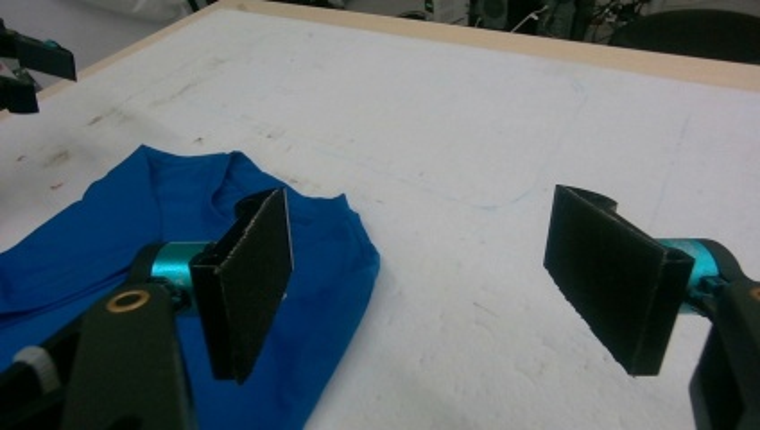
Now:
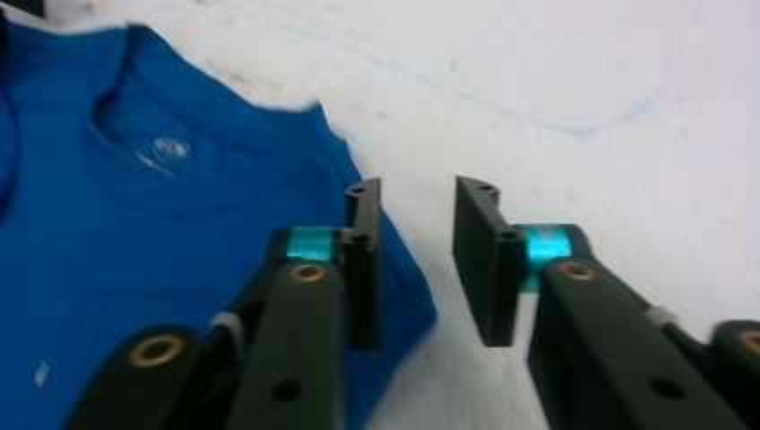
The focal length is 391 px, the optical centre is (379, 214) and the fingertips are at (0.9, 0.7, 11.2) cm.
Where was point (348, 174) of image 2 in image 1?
[359, 231]
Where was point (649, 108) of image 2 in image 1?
[528, 195]
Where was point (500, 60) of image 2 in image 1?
[448, 170]
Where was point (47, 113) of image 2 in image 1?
[179, 202]
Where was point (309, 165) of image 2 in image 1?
[337, 227]
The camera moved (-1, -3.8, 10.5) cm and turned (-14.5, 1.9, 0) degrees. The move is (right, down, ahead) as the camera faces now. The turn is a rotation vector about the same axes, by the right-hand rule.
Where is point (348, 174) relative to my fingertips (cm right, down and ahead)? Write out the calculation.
In image 1: (359, 231)
Lens distortion: too large to triangulate
Estimated depth ≈ 13.3 cm
Right of the camera = (x - centre x) × depth / focal length = (348 - 379) × 13.3 / 391 = -1.1 cm
Down from the camera = (y - centre y) × depth / focal length = (174 - 214) × 13.3 / 391 = -1.4 cm
Offset = (right, down, depth) - fingertips = (-1.1, -1.4, 13.3) - (0.9, 0.7, 11.2) = (-2.0, -2.1, 2.1) cm
Would the fingertips close on that exact spot? no
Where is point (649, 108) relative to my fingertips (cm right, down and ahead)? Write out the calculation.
In image 1: (528, 195)
Lens distortion: small
Without the rotation = (528, 195) rotated by (14.5, -1.9, 0) degrees = (520, 93)
Disparity in x = 520 - 649 = -129 px
Pixels from centre = 520 - 379 = 141 px
Depth = (focal length × move right - pixels from centre × move ahead) / disparity = (391 × (-1) - 141 × 10.5) / (-129) = (-391 - 1480.5) / (-129) = -1871.5 / (-129) = 14.5 cm
Right of the camera = (x - centre x) × depth / focal length = (649 - 379) × 14.5 / 391 = 10.0 cm
Down from the camera = (y - centre y) × depth / focal length = (108 - 214) × 14.5 / 391 = -3.9 cm
Offset = (right, down, depth) - fingertips = (10.0, -3.9, 14.5) - (0.9, 0.7, 11.2) = (9.1, -4.6, 3.3) cm
Would the fingertips close on that exact spot? no
